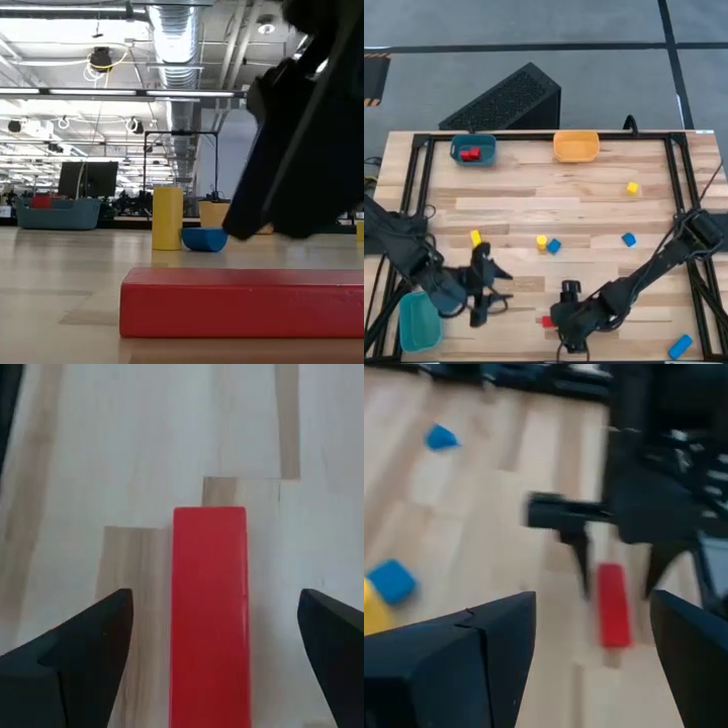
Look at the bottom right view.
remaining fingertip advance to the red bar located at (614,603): 21 cm
